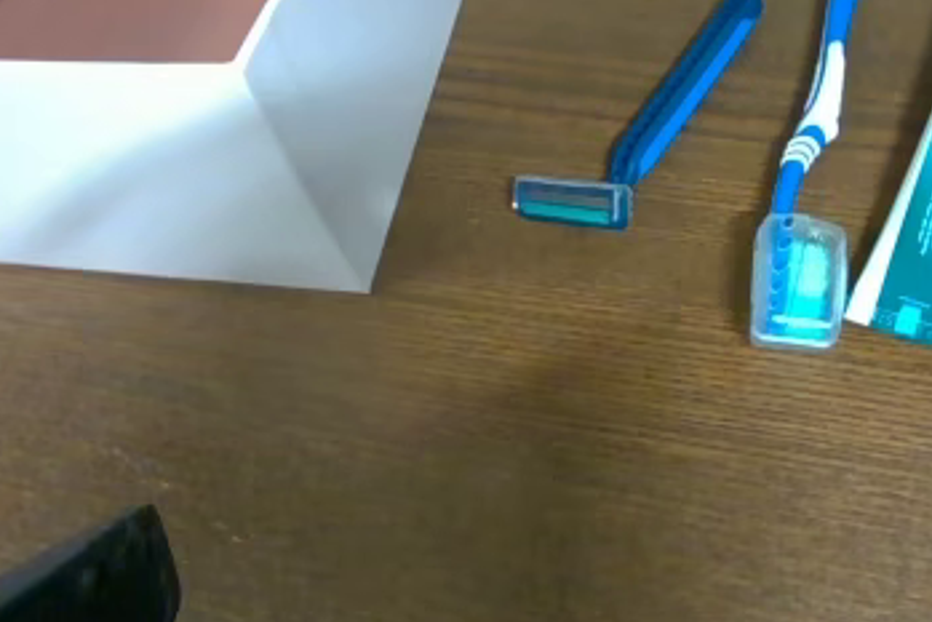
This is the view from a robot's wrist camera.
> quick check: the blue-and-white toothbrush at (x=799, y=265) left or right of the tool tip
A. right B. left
A
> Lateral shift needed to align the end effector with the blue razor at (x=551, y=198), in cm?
left by 1.2 centimetres
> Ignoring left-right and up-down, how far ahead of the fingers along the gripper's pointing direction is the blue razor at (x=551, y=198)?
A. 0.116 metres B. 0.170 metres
B
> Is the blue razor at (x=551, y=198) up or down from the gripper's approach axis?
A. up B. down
B
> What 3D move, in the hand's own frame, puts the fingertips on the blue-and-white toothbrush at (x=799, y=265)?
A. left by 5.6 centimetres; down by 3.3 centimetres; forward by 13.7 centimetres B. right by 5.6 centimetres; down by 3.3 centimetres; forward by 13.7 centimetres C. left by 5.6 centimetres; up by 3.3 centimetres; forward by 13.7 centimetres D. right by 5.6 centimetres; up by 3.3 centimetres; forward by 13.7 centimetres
B
